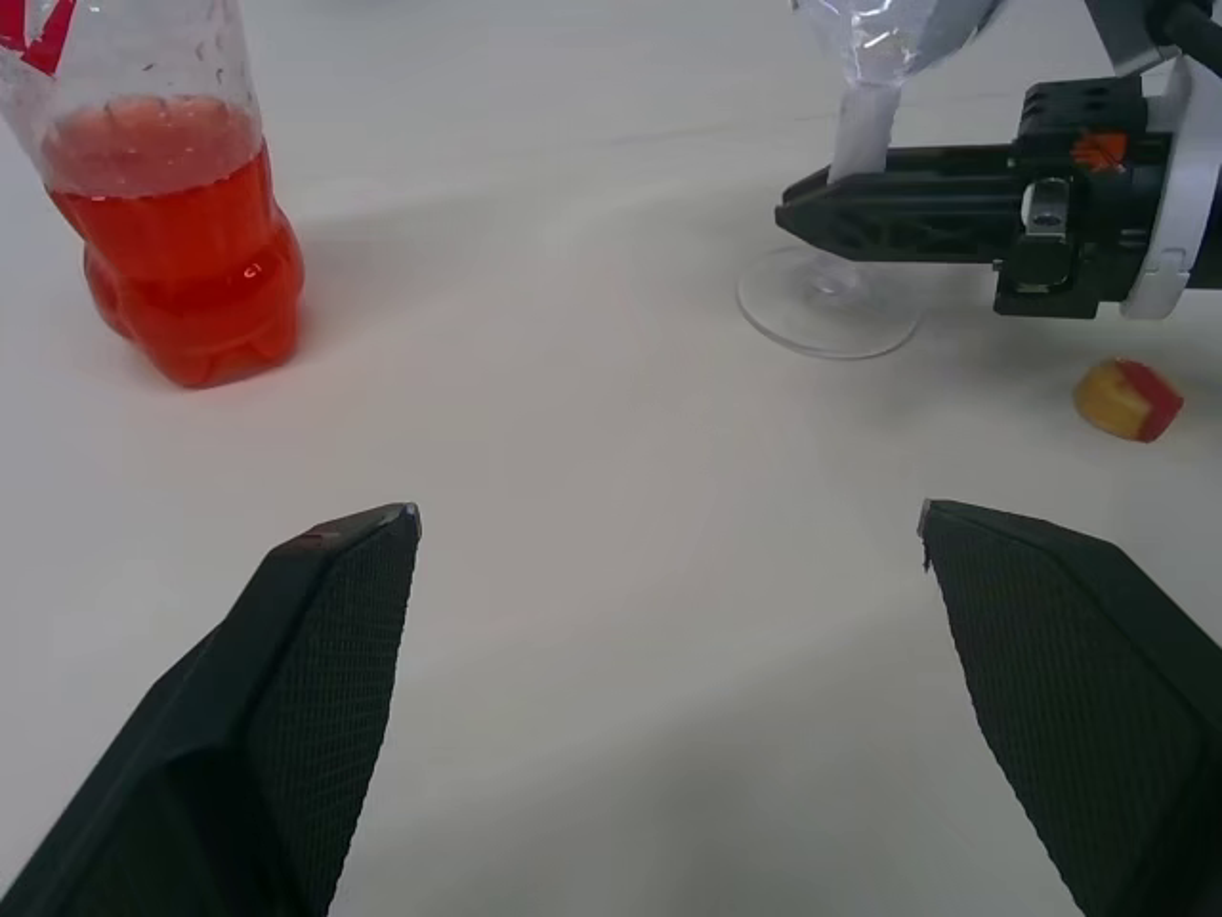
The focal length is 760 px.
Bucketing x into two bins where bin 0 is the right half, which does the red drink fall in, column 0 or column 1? column 1
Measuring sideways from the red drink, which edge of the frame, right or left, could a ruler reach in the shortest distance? left
